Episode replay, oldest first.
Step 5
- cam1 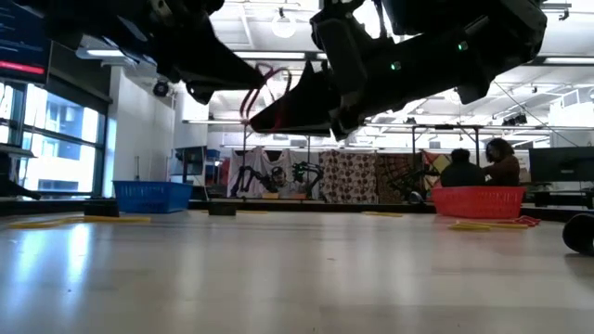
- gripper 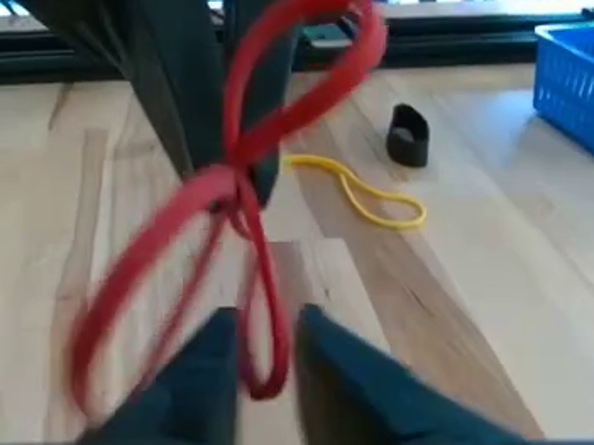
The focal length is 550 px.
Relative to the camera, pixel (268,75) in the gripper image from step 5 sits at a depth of 8.4 cm.
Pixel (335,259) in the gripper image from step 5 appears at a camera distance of 28.6 cm.
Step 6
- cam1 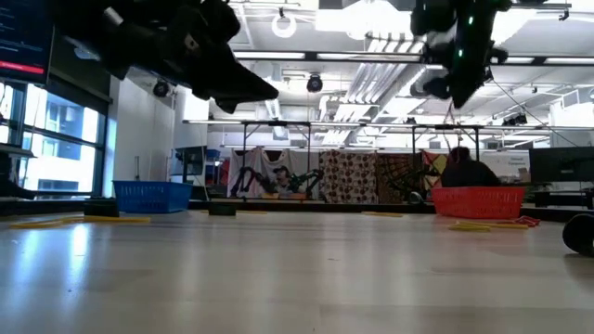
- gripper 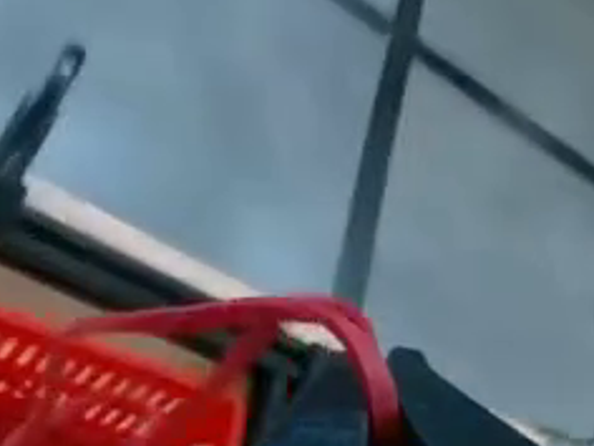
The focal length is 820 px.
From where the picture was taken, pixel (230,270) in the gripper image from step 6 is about 143.3 cm away.
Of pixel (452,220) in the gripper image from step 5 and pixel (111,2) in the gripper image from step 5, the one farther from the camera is pixel (452,220) in the gripper image from step 5.
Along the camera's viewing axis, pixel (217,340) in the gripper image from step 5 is 8.3 cm out.
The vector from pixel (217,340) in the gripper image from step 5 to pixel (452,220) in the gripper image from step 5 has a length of 25.8 cm.
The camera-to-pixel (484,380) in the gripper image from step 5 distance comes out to 23.4 cm.
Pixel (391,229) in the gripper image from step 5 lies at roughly 31.0 cm from the camera.
